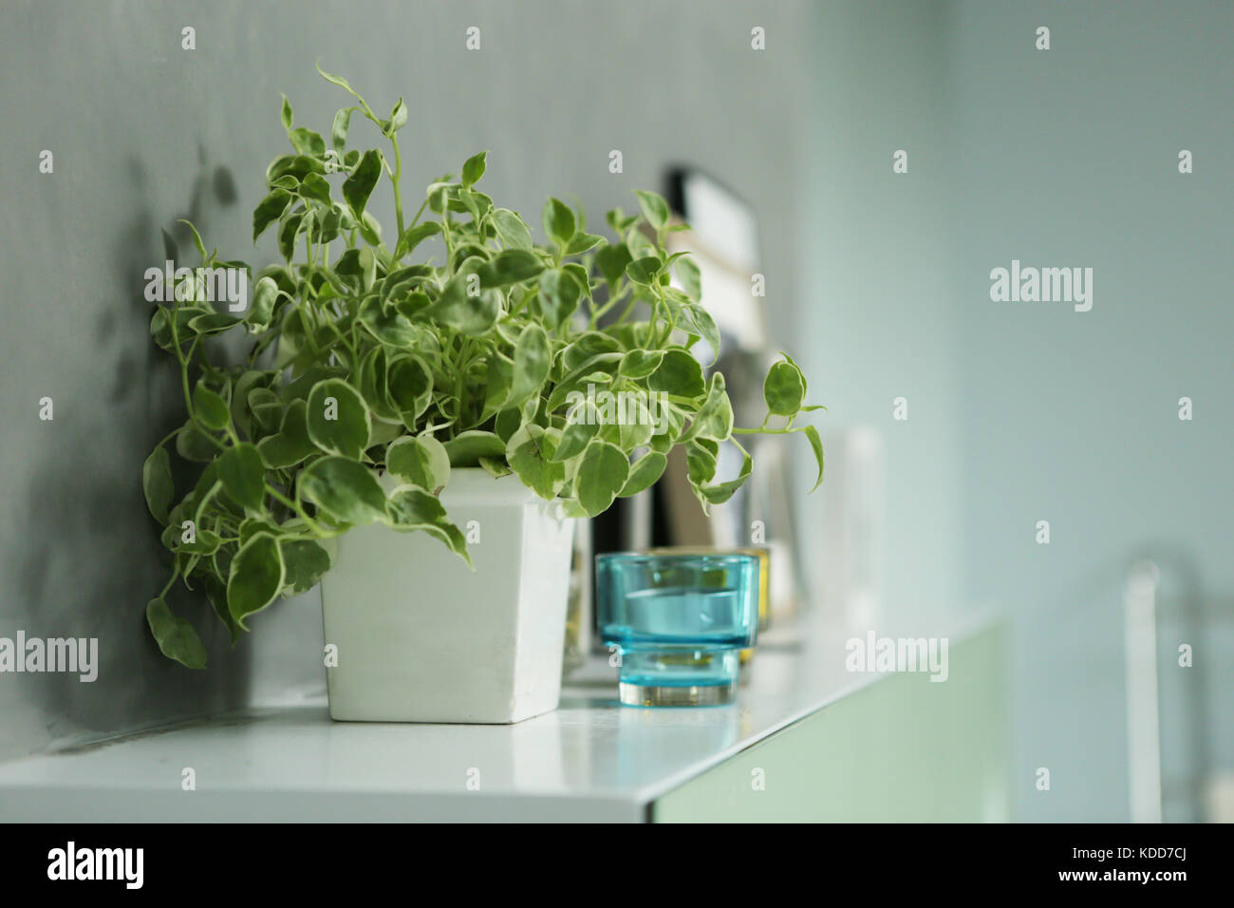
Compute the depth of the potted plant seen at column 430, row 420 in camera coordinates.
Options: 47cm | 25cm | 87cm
87cm
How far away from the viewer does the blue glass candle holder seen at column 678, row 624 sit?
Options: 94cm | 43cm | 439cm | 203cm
94cm
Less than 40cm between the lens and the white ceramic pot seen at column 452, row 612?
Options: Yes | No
No
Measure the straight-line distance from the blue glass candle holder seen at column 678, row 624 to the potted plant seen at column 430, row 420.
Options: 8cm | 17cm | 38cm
17cm
